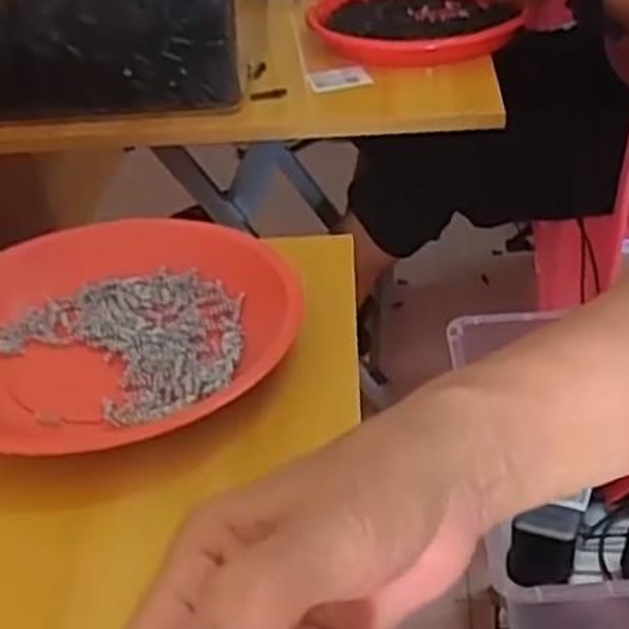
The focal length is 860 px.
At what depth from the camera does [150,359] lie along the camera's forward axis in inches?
17.57

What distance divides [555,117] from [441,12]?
0.598 feet

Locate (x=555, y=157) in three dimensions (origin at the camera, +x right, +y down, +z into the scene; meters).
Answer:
(0.283, -0.184, 0.996)

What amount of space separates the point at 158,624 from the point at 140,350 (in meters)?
0.228

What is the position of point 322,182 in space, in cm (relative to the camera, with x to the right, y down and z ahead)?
(1.4, -19.4, 128.5)

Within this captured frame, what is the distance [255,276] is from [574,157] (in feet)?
2.113

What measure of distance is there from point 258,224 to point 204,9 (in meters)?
0.549

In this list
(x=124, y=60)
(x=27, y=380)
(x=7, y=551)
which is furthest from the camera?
(x=124, y=60)

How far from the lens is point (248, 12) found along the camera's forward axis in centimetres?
94.2

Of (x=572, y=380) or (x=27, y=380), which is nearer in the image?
(x=572, y=380)

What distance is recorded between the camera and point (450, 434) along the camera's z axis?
26.9 centimetres

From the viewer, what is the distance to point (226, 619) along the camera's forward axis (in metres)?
0.204

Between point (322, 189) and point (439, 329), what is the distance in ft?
0.905

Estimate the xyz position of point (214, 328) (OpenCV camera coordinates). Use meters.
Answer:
(-0.053, 0.008, 0.469)

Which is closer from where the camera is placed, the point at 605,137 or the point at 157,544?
the point at 157,544

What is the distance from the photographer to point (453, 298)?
4.399ft

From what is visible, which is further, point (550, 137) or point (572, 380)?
point (550, 137)

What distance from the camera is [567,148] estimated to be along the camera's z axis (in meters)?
0.989

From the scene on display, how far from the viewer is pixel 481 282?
1.367 metres

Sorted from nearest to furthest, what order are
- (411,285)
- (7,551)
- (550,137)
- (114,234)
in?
1. (7,551)
2. (114,234)
3. (550,137)
4. (411,285)

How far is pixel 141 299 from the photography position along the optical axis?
1.620 ft

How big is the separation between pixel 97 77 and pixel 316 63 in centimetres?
21.1

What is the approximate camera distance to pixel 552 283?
1040 millimetres
